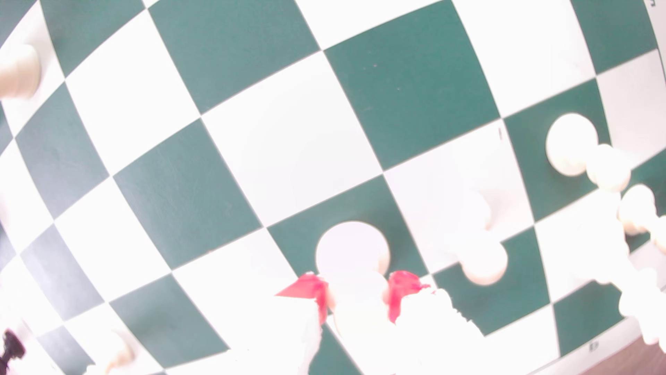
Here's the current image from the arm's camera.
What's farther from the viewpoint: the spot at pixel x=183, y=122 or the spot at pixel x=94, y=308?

the spot at pixel x=94, y=308

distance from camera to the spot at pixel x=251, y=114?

0.108 m

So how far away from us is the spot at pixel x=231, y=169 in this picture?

0.113 m

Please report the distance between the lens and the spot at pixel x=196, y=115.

0.107 m

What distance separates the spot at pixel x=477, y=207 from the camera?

0.116 m

